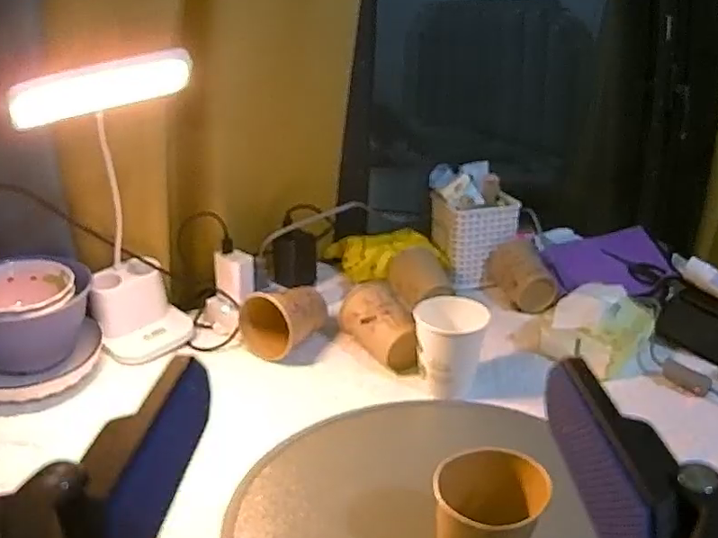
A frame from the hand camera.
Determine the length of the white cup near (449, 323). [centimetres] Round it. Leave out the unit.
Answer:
10
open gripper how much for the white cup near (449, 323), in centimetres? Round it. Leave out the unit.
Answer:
6
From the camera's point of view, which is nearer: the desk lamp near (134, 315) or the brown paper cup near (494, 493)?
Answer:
brown paper cup
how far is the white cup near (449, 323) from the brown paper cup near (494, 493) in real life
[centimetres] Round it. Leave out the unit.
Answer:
22
